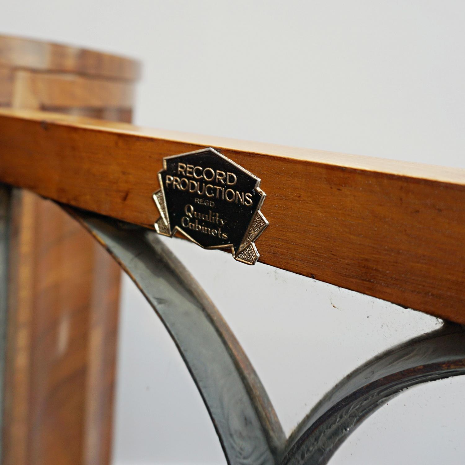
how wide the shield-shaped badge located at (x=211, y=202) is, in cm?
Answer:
3.6 cm
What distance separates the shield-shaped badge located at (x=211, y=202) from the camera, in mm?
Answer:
260 mm
